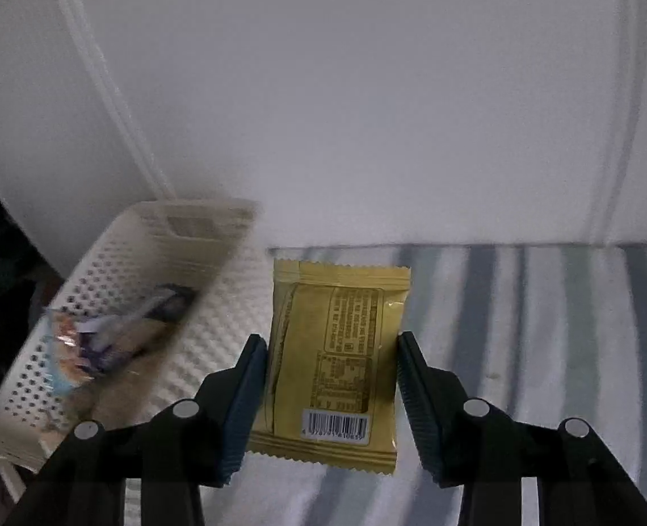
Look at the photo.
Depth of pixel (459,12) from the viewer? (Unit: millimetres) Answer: About 162 millimetres
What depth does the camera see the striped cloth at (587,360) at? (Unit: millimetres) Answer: About 199 millimetres
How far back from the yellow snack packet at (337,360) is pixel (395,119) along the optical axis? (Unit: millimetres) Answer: About 133 millimetres
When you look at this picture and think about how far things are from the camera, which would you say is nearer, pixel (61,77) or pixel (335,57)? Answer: Pixel (335,57)
